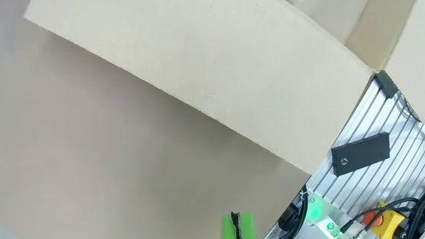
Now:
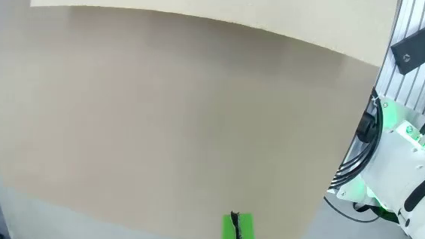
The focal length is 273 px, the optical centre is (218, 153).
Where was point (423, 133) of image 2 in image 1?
[343, 232]
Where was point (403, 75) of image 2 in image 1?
[336, 176]
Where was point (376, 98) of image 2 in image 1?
[304, 192]
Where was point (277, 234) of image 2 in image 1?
out of view
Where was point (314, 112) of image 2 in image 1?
[242, 197]
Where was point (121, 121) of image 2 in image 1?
[65, 155]
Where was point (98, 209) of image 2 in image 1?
[20, 228]
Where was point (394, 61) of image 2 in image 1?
[331, 162]
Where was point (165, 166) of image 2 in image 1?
[94, 209]
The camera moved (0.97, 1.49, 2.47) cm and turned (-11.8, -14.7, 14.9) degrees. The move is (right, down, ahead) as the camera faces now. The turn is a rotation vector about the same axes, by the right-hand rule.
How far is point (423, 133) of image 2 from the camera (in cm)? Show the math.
In image 1: (343, 232)
Lens distortion: too large to triangulate
Estimated depth: about 43.3 cm
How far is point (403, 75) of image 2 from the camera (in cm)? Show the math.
In image 1: (336, 176)
Lens distortion: too large to triangulate
Estimated depth: about 43.6 cm
